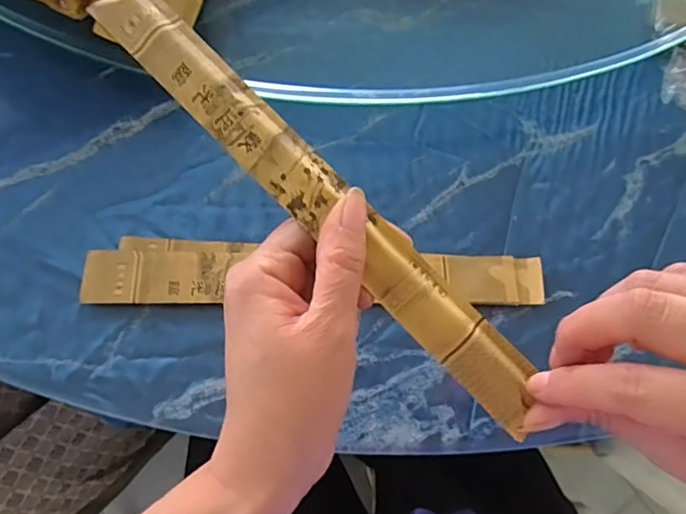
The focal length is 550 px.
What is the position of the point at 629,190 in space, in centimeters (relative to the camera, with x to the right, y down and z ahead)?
(19.7, -4.6, 37.9)

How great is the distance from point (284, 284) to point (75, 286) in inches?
7.13

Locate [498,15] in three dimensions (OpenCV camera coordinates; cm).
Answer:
(12.2, -19.0, 42.3)

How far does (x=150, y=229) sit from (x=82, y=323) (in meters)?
0.070

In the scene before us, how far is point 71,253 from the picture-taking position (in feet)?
1.126

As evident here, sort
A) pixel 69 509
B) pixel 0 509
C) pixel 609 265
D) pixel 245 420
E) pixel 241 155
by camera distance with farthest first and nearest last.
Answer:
pixel 69 509 > pixel 0 509 > pixel 609 265 > pixel 241 155 > pixel 245 420

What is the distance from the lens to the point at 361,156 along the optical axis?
14.86 inches

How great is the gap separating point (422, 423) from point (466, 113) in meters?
0.217

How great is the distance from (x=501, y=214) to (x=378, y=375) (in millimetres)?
135

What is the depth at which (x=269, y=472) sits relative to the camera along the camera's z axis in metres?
0.204

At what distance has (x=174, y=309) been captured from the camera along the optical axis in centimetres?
33.2

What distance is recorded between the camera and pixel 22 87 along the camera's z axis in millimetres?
389

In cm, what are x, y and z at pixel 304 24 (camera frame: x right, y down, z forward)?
(-2.8, -16.8, 38.7)

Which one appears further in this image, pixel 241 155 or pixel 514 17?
pixel 514 17

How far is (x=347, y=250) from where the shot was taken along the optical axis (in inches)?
8.61

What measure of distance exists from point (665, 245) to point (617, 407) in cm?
22.3

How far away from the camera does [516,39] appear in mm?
416

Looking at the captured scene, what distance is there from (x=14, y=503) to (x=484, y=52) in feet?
1.857

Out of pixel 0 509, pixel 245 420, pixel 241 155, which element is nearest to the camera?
pixel 245 420

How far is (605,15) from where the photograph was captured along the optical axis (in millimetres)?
423

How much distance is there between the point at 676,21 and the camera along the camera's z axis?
40.4 cm

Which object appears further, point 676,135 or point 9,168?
point 676,135

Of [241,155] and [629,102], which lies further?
[629,102]
